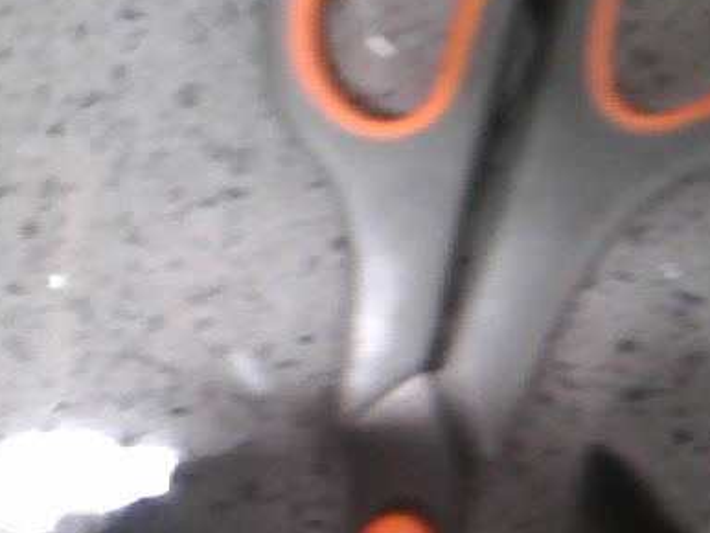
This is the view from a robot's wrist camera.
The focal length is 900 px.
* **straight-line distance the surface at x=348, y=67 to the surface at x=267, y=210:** 23mm
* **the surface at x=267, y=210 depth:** 127mm
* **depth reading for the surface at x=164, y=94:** 128mm
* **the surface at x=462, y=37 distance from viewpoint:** 117mm
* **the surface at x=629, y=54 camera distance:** 125mm
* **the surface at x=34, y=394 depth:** 128mm
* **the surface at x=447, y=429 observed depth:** 119mm
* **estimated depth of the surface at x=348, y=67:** 127mm
